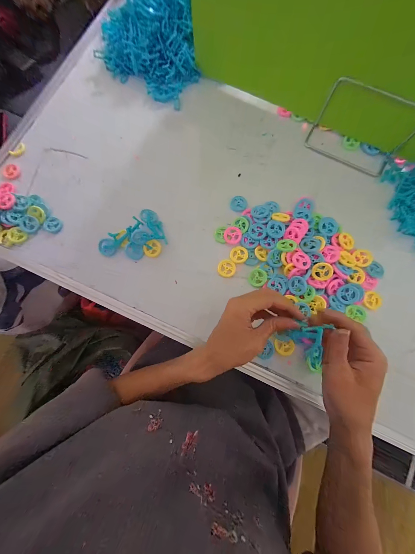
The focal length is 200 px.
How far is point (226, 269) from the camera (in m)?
0.34
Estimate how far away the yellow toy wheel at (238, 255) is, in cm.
34.1
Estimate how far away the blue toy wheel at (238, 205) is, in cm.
36.2
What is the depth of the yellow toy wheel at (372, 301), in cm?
32.5
